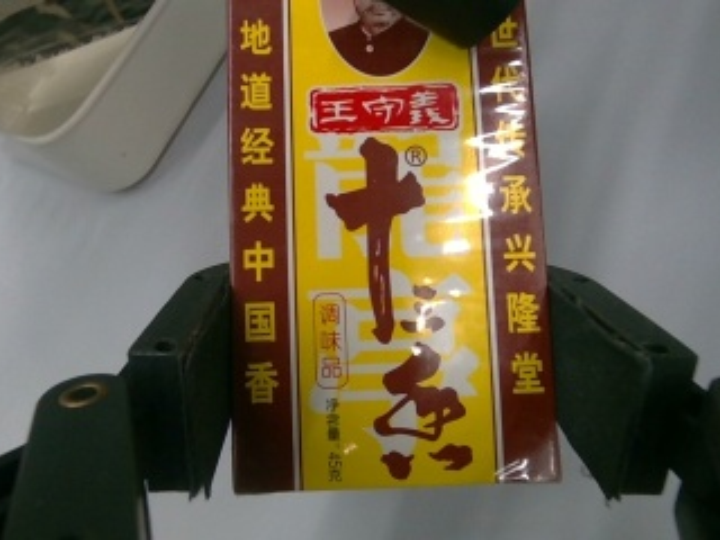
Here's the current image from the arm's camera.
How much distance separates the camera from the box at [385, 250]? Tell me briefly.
The scene depth at the box at [385, 250] is 8.1 cm.
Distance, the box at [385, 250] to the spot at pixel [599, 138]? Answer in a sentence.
Measured point to point, the box at [385, 250] and the spot at pixel [599, 138] are 12.6 cm apart.
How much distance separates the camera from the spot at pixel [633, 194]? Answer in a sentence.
The range from the camera to the spot at pixel [633, 194] is 16.1 cm.
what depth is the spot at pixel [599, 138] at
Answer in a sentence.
The estimated depth of the spot at pixel [599, 138] from the camera is 17.1 cm.
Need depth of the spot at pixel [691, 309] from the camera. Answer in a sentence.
Seen from the camera, the spot at pixel [691, 309] lies at a depth of 14.4 cm.
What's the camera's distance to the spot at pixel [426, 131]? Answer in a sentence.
The picture puts the spot at pixel [426, 131] at a depth of 8.3 cm.
